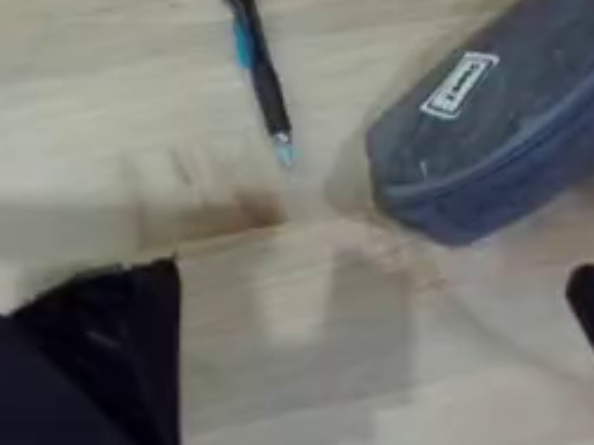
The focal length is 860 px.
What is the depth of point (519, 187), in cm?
38.1
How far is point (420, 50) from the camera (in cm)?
44.3
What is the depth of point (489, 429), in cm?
42.9
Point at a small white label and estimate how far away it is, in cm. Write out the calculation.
Position in the image: (449, 100)
Opposite edges: (436, 114), (483, 55)
Span in pixels = √((483 - 436)² + (114 - 55)²) = 75 px
Physical span ≈ 3.6 cm
Distance = focal length · physical span / span in pixels = 860 · 3.6 / 75 = 41.3 cm
